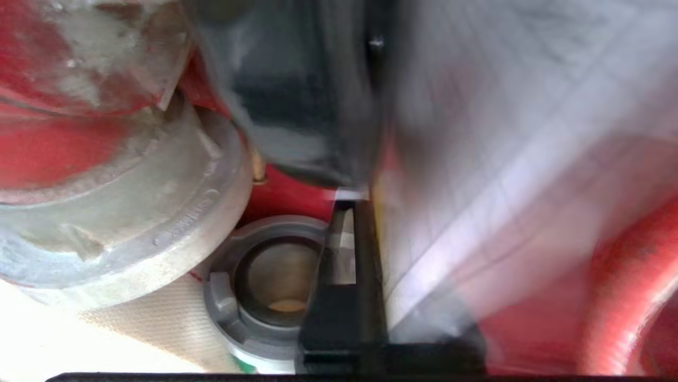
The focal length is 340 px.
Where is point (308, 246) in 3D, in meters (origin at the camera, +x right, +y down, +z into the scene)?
(-0.023, 0.038, 0.244)

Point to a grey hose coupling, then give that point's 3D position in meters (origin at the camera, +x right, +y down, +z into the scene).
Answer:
[260, 286], at (-0.054, 0.062, 0.230)

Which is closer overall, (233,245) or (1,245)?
(1,245)

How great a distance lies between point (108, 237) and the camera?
12.1cm

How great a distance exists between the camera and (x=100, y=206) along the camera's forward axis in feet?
0.373

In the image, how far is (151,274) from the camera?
12.5 cm

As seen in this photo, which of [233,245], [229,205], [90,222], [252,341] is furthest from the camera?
[233,245]

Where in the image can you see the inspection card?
(508, 138)

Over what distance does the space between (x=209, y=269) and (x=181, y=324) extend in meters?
0.036

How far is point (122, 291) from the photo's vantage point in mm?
124

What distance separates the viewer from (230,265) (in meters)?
0.227

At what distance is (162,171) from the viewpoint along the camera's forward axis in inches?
4.84

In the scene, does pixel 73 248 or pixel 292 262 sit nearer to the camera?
pixel 73 248

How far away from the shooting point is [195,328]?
207 millimetres

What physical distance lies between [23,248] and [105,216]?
0.115 ft

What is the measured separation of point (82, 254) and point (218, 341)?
0.370ft

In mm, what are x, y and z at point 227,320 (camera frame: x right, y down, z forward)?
(-67, 75, 203)

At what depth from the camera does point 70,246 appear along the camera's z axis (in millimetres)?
119

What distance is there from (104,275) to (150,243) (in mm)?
18
